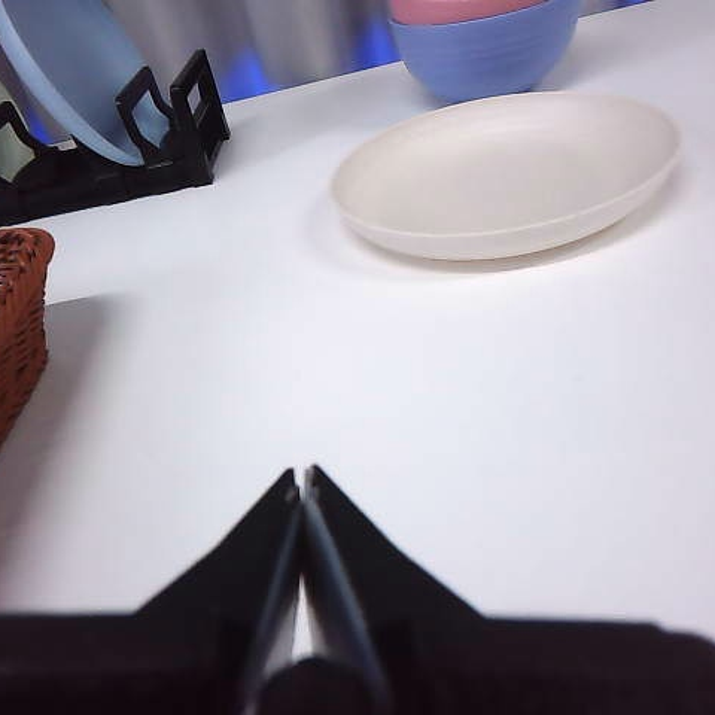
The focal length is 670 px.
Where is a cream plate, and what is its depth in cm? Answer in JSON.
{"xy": [507, 173], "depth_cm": 43.8}
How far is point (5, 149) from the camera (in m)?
0.63
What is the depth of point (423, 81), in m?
0.54
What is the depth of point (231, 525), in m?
0.26
